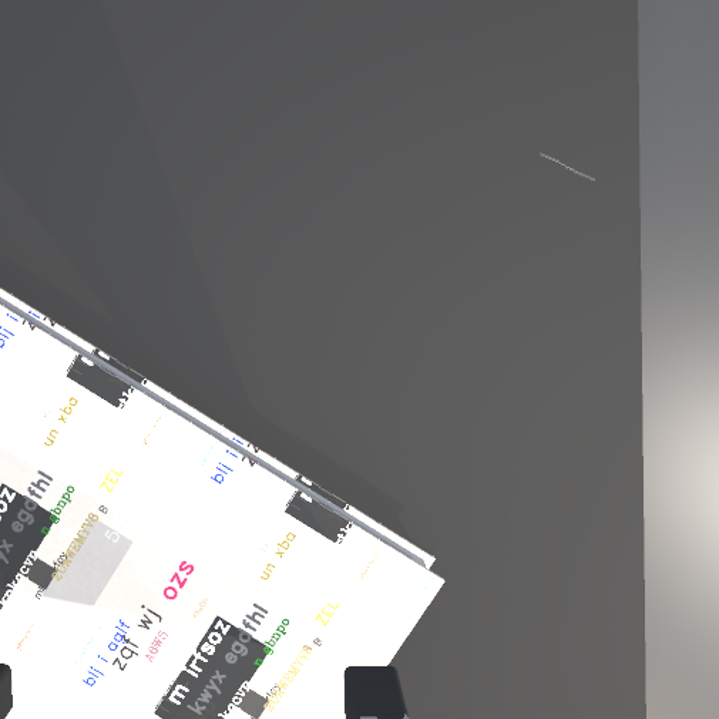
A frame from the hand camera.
Is pixel (256, 635) positioned to the left or right of the gripper in this frame?
right
Determine how far the end effector tips are from the book. In meters, please. Number only.
0.045
In the wrist view, how should the gripper be shifted to sit in line with pixel (268, 0), in meters? Number only. Use signs: + is right and up.
[+0.016, +0.133]
